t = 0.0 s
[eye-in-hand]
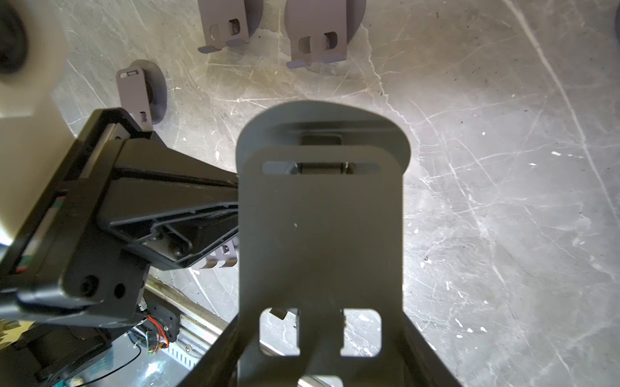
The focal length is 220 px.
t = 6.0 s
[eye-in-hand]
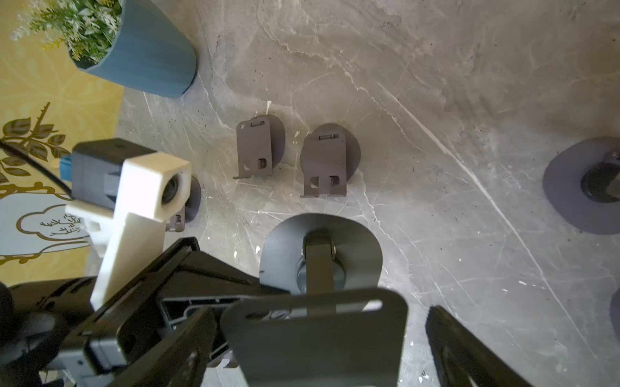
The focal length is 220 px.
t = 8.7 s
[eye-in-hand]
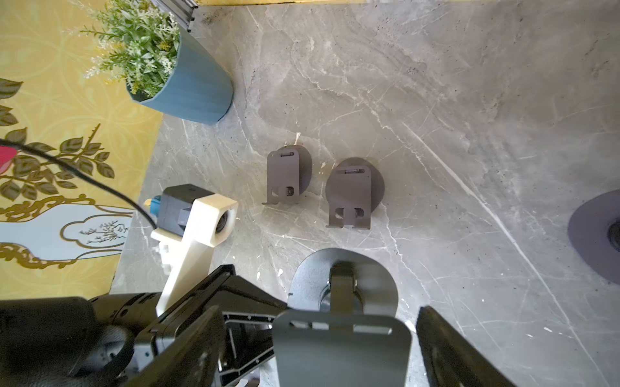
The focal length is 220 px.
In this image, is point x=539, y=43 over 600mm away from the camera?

No.

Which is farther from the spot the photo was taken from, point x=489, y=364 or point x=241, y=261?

Point x=241, y=261.

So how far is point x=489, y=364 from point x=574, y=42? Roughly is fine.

366mm.

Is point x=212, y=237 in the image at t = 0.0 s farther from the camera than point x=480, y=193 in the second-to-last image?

No.

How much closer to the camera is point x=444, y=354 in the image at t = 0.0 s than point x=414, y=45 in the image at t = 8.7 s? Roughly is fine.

56mm.

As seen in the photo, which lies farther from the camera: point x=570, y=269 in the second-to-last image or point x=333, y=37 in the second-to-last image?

Point x=333, y=37 in the second-to-last image.

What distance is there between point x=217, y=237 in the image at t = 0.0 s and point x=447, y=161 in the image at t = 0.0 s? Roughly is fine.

216mm.

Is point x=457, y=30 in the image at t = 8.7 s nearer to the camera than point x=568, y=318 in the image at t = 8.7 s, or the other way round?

Point x=568, y=318 in the image at t = 8.7 s.

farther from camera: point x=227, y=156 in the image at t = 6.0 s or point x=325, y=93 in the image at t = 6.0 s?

Point x=227, y=156 in the image at t = 6.0 s.

